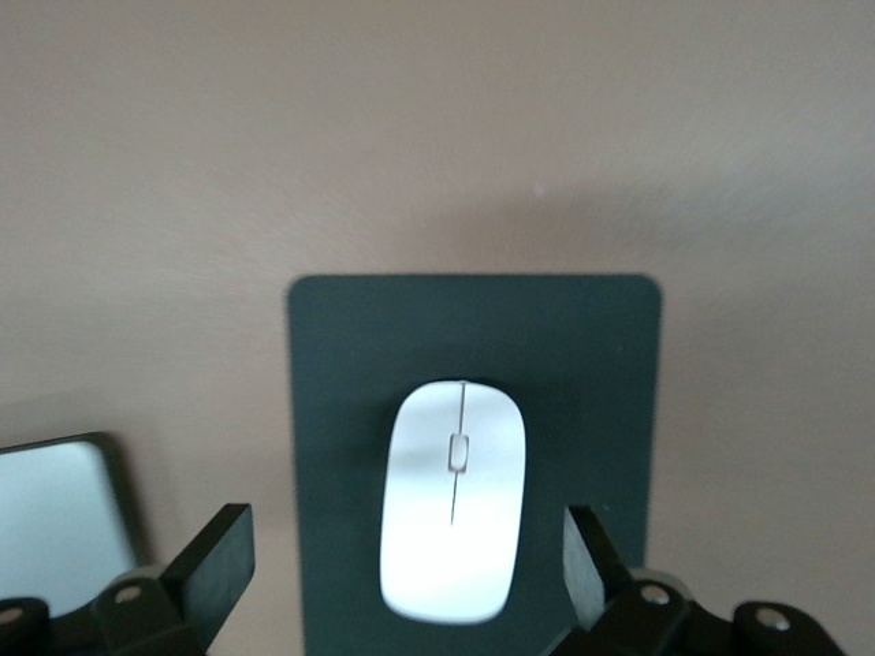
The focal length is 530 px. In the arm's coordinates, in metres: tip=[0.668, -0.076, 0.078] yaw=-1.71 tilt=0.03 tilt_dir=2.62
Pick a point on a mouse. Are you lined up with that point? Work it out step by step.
Mouse: at (457, 447)
Where the gripper would land: (418, 470)
Error right in the picture ≈ 0.016 m
Error up in the picture ≈ 0.009 m
Picture right, in the arm's axes = (cos(yaw), sin(yaw)) = (cos(-1.71), sin(-1.71)) = (-0.139, -0.990)
Picture up, in the arm's axes = (-sin(yaw), cos(yaw)) = (0.990, -0.139)
Move = error right * picture right + error up * picture up = 0.016 * (-0.139, -0.990) + 0.009 * (0.990, -0.139) = (0.007, -0.017) m
Goal = tip + move = (0.668, -0.076) + (0.007, -0.017) = (0.675, -0.093) m
Length of the move = sqrt(0.007^2 + (-0.017)^2) = 0.018 m
Lined up (within 0.02 m)? 0.018 < 0.02, so yes
